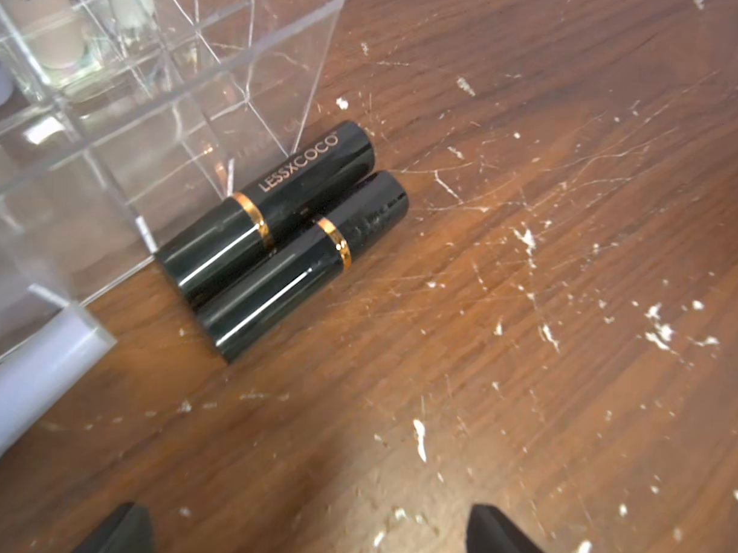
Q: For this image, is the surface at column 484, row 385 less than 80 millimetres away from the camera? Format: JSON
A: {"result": false}
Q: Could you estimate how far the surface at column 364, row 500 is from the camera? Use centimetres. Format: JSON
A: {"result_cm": 13.6}
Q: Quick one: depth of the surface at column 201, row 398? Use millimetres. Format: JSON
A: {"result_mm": 124}
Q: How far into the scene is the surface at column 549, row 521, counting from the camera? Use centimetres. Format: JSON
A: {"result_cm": 15.9}
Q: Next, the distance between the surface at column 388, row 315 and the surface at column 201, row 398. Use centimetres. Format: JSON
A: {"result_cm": 7.2}
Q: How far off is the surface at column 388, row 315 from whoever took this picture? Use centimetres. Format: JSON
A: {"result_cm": 15.5}
